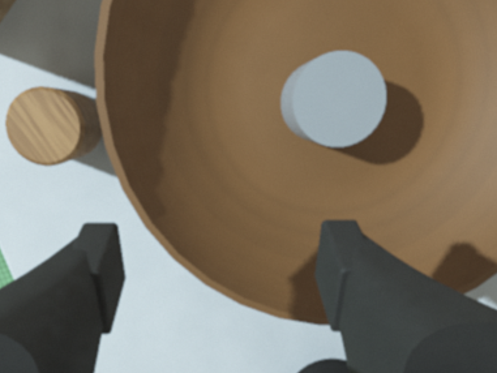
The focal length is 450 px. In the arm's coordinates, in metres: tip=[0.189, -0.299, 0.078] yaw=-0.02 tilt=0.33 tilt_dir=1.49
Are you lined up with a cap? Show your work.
Cap: at (334, 99)
Spot straight below the gripper: (215, 193)
Error right in the picture ~ 0.043 m
Error up in the picture ~ 0.038 m
Picture right, in the arm's axes = (cos(yaw), sin(yaw)) = (cos(-0.02), sin(-0.02)) = (1.000, -0.020)
Picture up, in the arm's axes = (-sin(yaw), cos(yaw)) = (0.020, 1.000)
Move = error right * picture right + error up * picture up = 0.043 * (1.000, -0.020) + 0.038 * (0.020, 1.000) = (0.044, 0.037) m
New position = tip + move = (0.189, -0.299) + (0.044, 0.037) = (0.233, -0.262) m
Distance to move = sqrt(0.044**2 + 0.037**2) = 0.057 m
Lined up (within 0.02 m)? 0.057 >= 0.02, so no
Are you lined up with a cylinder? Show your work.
Cylinder: at (52, 125)
Spot straight below the gripper: (215, 193)
Error right in the picture ~ -0.060 m
Error up in the picture ~ 0.030 m
Picture right, in the arm's axes = (cos(yaw), sin(yaw)) = (cos(-0.02), sin(-0.02)) = (1.000, -0.020)
Picture up, in the arm's axes = (-sin(yaw), cos(yaw)) = (0.020, 1.000)
Move = error right * picture right + error up * picture up = -0.060 * (1.000, -0.020) + 0.030 * (0.020, 1.000) = (-0.059, 0.031) m
New position = tip + move = (0.189, -0.299) + (-0.059, 0.031) = (0.130, -0.268) m
Distance to move = sqrt((-0.059)**2 + 0.031**2) = 0.067 m
Lined up (within 0.02 m)? 0.067 >= 0.02, so no
